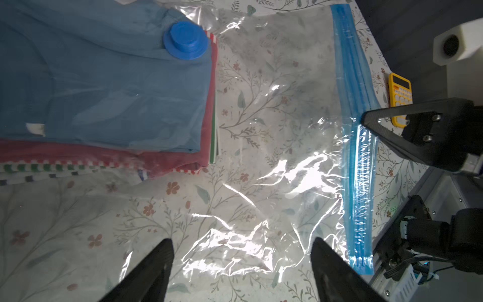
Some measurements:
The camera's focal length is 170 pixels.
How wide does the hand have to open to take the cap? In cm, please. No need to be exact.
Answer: 5
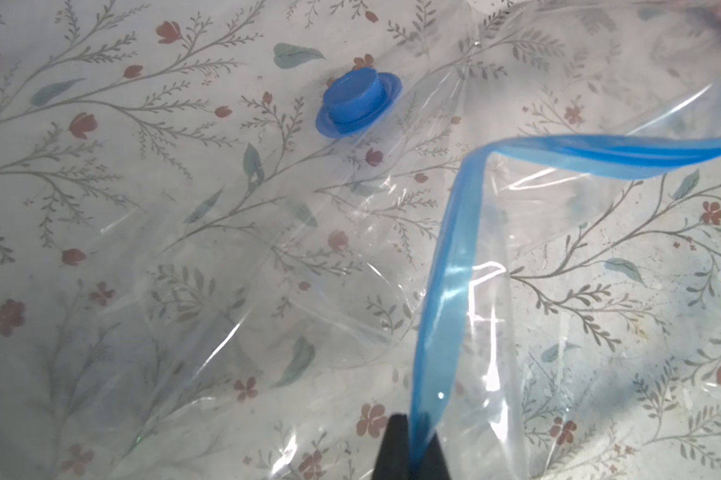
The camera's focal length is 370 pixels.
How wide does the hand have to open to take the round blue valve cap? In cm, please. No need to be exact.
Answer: 3
